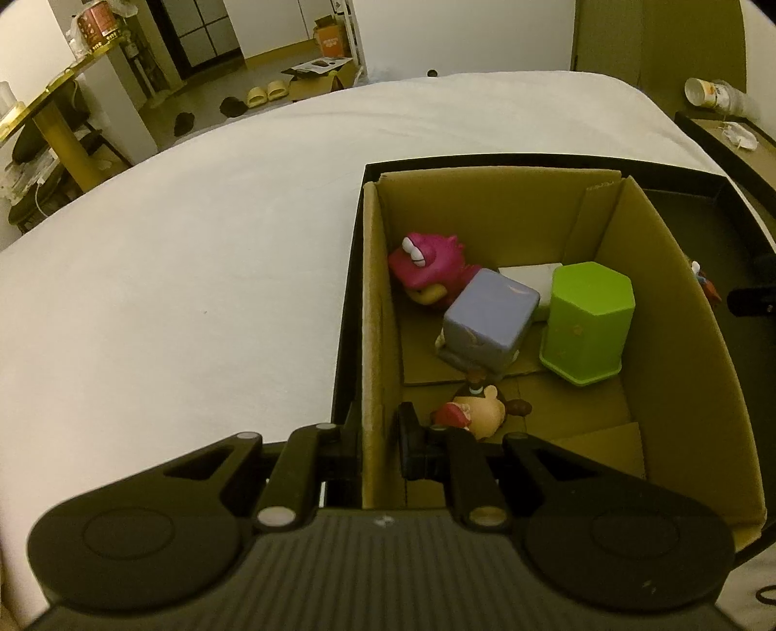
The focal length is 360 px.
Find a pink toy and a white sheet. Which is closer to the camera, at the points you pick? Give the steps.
Pink toy: at (432, 270), depth ≈ 19.0 cm
White sheet: at (165, 314), depth ≈ 29.4 cm
Depths: 19.0 < 29.4
Answer: pink toy
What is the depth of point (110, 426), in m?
0.241
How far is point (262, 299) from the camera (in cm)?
28.2
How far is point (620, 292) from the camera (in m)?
0.160
